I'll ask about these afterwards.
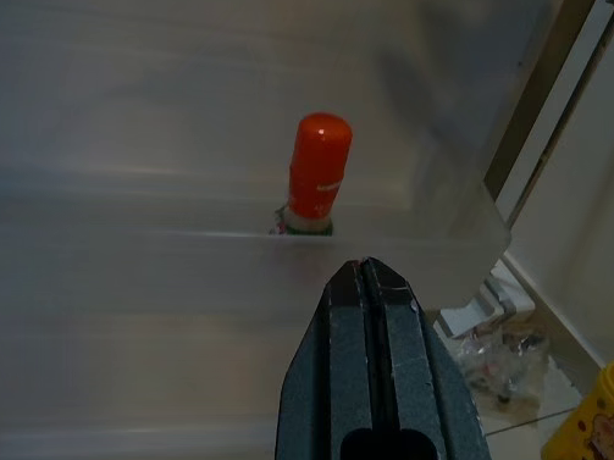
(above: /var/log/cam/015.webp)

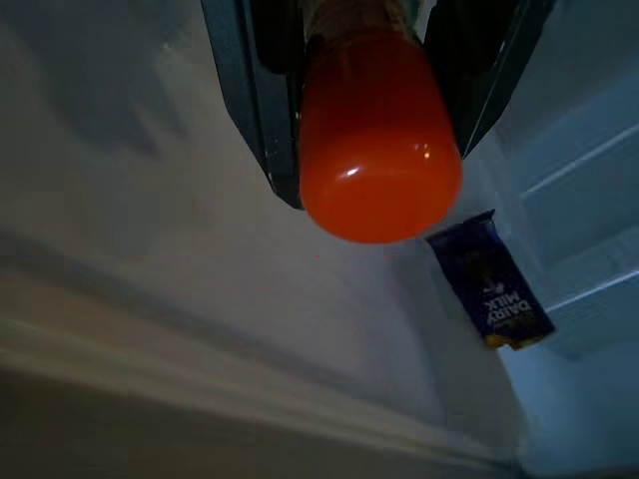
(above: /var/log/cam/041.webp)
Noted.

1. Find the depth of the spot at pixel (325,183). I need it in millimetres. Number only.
65
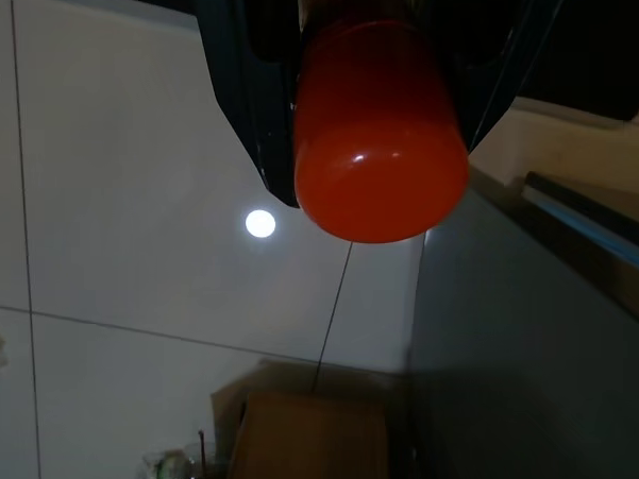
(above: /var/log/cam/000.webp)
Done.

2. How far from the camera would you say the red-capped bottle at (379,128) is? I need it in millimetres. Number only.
60
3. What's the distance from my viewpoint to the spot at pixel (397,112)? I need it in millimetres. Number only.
61
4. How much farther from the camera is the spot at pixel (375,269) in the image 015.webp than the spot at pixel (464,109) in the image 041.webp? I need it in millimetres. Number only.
20
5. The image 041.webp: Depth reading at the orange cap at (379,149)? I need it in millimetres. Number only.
61
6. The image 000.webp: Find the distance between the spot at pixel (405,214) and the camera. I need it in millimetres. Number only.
68
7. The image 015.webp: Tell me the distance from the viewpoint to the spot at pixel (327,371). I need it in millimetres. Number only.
74
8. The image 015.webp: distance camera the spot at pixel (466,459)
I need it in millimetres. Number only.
65
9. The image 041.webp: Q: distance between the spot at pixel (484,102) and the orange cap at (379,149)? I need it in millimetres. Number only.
29
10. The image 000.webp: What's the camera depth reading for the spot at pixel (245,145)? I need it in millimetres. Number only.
77
